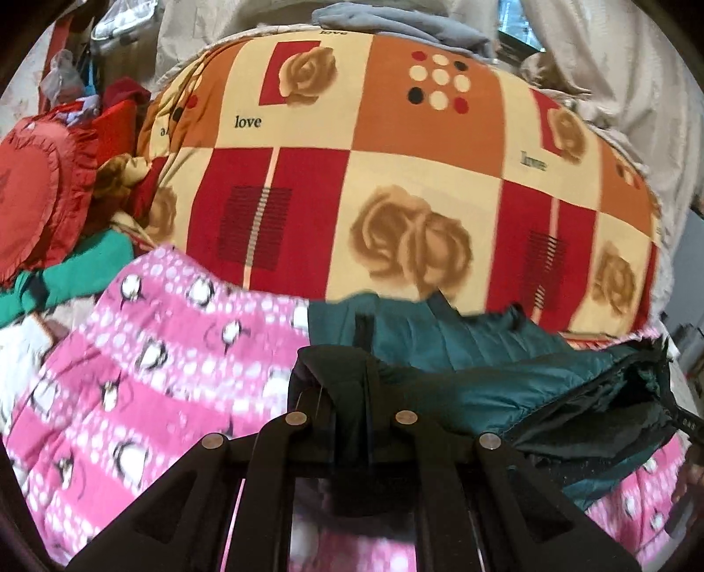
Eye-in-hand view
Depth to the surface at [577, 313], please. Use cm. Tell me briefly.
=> The depth of the surface at [577, 313] is 41.8 centimeters.
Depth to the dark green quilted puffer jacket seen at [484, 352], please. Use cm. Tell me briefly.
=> The depth of the dark green quilted puffer jacket seen at [484, 352] is 29.8 centimeters.
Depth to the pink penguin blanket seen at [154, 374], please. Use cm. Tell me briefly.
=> The depth of the pink penguin blanket seen at [154, 374] is 25.8 centimeters.
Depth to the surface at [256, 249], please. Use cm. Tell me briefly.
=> The depth of the surface at [256, 249] is 42.0 centimeters.
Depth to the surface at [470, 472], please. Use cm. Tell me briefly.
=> The depth of the surface at [470, 472] is 6.0 centimeters.
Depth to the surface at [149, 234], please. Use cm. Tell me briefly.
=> The depth of the surface at [149, 234] is 40.3 centimeters.
